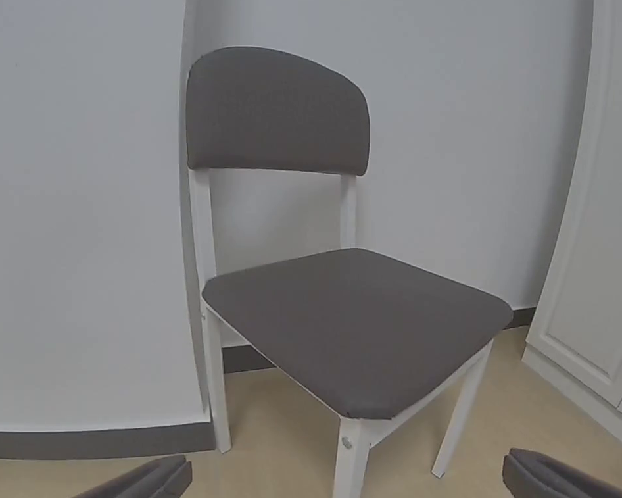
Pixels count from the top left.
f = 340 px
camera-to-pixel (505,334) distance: 1241 millimeters.
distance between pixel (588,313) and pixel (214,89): 1088 millimeters.
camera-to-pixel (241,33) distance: 721 millimeters.
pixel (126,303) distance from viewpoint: 552 millimeters.
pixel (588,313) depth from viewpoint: 798 millimeters.
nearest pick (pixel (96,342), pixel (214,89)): Pixel (214,89).
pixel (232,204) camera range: 829 millimeters.
